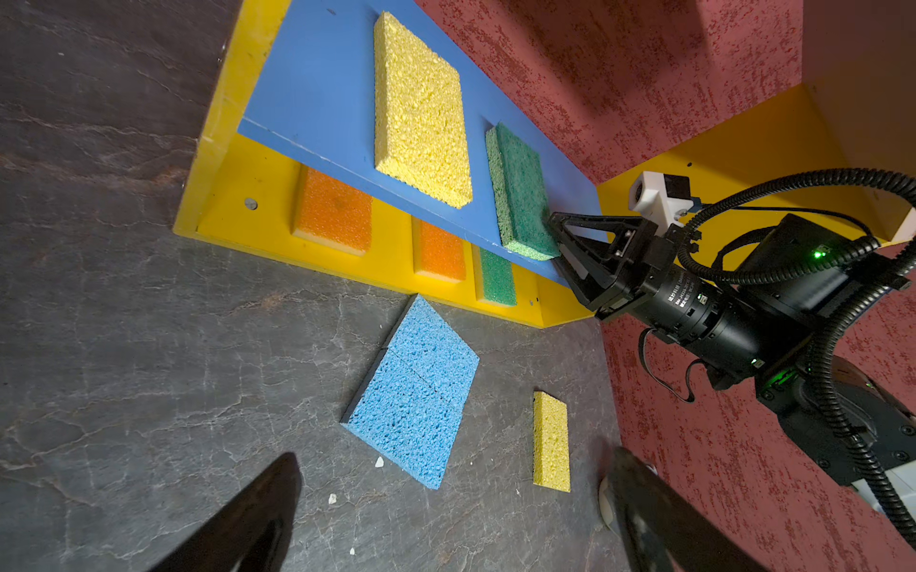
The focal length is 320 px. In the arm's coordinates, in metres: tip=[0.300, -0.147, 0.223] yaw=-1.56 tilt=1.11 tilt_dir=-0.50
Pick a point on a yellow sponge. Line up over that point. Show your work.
Yellow sponge: pixel (421, 137)
Spot straight below the gripper: (241, 457)
Gap right in the image: about 0.024 m
Gap up in the image: about 0.185 m
Image right, in the arm's axes = (cos(yaw), sin(yaw)) = (cos(-1.56), sin(-1.56)) = (0.011, -1.000)
Image up, in the arm's axes = (-sin(yaw), cos(yaw)) = (1.000, 0.011)
Move = gap right * image right + gap up * image up = 0.024 * (0.011, -1.000) + 0.185 * (1.000, 0.011) = (0.185, -0.022) m
New position = tip + move = (0.300, -0.147) + (0.185, -0.022) = (0.485, -0.169) m
Distance to move = sqrt(0.185^2 + (-0.022)^2) = 0.186 m
Lined up before the move (within 0.02 m)? 0.186 >= 0.02, so no
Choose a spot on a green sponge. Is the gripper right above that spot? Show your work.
Green sponge: pixel (494, 282)
Spot straight below the gripper: (241, 457)
Gap right in the image: about 0.261 m
Gap up in the image: about 0.201 m
Image right, in the arm's axes = (cos(yaw), sin(yaw)) = (cos(-1.56), sin(-1.56)) = (0.011, -1.000)
Image up, in the arm's axes = (-sin(yaw), cos(yaw)) = (1.000, 0.011)
Move = gap right * image right + gap up * image up = 0.261 * (0.011, -1.000) + 0.201 * (1.000, 0.011) = (0.204, -0.259) m
New position = tip + move = (0.300, -0.147) + (0.204, -0.259) = (0.504, -0.406) m
Distance to move = sqrt(0.204^2 + (-0.259)^2) = 0.330 m
Lined up (within 0.02 m)? 0.330 >= 0.02, so no
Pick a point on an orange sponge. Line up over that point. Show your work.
Orange sponge: pixel (332, 213)
Spot straight below the gripper: (241, 457)
Gap right in the image: about 0.021 m
Gap up in the image: about 0.191 m
Image right, in the arm's axes = (cos(yaw), sin(yaw)) = (cos(-1.56), sin(-1.56)) = (0.011, -1.000)
Image up, in the arm's axes = (-sin(yaw), cos(yaw)) = (1.000, 0.011)
Move = gap right * image right + gap up * image up = 0.021 * (0.011, -1.000) + 0.191 * (1.000, 0.011) = (0.191, -0.019) m
New position = tip + move = (0.300, -0.147) + (0.191, -0.019) = (0.491, -0.166) m
Distance to move = sqrt(0.191^2 + (-0.019)^2) = 0.192 m
Lined up before the move (within 0.02 m)? 0.192 >= 0.02, so no
